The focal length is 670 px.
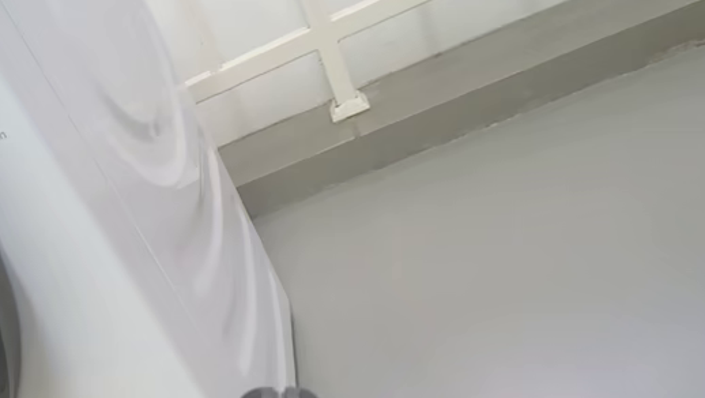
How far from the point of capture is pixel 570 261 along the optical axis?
2.842 ft

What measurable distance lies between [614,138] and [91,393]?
881 mm

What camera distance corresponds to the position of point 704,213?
86.2cm

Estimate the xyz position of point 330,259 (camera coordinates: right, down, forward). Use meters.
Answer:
(-0.038, 0.095, 1.067)

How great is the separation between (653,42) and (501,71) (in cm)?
24.4

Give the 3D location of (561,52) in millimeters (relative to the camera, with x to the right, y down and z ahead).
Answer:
(340, -234, 1252)

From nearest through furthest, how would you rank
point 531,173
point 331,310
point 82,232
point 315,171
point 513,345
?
1. point 82,232
2. point 513,345
3. point 331,310
4. point 531,173
5. point 315,171

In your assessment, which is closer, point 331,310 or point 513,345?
point 513,345

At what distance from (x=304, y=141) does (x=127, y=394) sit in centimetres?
89.8

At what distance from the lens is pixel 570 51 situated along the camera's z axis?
1250mm

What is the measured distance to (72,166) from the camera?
0.412 metres

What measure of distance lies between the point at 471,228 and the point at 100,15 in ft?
1.969

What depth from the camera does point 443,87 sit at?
4.293 ft

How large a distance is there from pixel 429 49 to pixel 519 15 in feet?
0.593

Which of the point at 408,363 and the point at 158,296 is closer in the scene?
the point at 158,296

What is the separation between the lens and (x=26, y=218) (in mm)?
403

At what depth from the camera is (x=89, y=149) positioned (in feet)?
1.462

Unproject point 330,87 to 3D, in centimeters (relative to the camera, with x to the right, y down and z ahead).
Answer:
(-5.3, -21.5, 143.0)

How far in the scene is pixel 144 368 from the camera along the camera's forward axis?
0.459 meters

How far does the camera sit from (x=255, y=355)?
2.168 ft

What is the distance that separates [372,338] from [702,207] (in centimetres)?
42.1

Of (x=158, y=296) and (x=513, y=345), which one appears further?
(x=513, y=345)

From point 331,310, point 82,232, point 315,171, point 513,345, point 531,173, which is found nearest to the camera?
point 82,232
